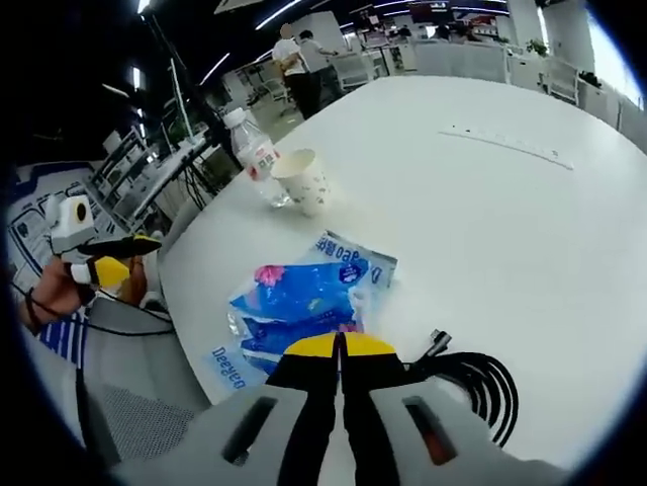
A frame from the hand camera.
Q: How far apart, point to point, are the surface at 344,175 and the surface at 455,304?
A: ~0.263 m
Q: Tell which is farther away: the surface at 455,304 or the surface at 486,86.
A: The surface at 486,86
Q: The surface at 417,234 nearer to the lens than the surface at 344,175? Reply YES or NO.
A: YES
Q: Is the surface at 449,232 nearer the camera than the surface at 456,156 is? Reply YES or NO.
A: YES
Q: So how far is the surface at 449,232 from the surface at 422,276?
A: ~0.064 m
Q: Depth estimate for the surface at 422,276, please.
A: ~0.197 m
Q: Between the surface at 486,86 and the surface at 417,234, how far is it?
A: ~0.759 m
